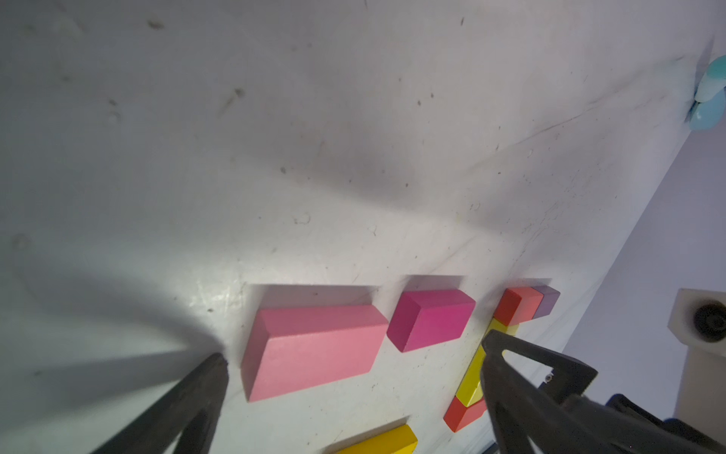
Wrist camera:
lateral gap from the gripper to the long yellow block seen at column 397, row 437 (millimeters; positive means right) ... +32
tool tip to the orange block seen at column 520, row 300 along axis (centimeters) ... 10.9
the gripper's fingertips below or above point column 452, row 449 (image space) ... above
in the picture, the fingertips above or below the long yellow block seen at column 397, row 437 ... above
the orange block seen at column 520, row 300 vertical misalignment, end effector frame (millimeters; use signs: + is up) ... -70
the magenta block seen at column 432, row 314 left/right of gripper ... right
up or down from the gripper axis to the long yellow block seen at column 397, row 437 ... down
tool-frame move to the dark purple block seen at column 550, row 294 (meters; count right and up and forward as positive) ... [+0.209, -0.099, +0.150]
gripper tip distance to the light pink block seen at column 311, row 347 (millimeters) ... 19
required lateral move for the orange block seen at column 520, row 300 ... right
